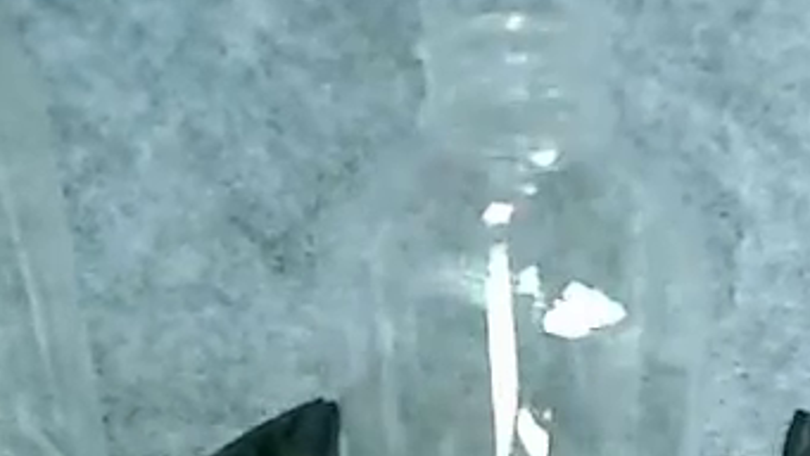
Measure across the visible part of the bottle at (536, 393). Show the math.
True span ~ 4.7 cm
Opposite edges: (347, 393), (692, 393)
Span in pixels = 692 - 347 = 345 px
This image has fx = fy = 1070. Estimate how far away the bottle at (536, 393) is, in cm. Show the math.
Distance = focal length * true span / span in pixels = 1070 * 4.7 / 345 = 14.6 cm
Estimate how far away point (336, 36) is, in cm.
12.7
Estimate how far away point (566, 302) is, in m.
0.133
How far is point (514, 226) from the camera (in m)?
0.132
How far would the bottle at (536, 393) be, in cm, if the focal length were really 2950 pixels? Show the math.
Distance = focal length * true span / span in pixels = 2950 * 4.7 / 345 = 40.2 cm
